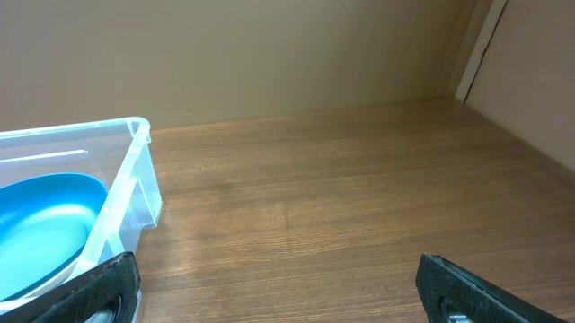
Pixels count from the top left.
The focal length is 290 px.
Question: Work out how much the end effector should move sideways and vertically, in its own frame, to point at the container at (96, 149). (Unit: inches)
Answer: 10.7 left; 3.4 down

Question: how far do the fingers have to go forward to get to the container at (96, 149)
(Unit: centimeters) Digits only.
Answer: 31.1

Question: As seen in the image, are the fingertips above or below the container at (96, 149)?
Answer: below

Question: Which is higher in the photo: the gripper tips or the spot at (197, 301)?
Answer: the gripper tips

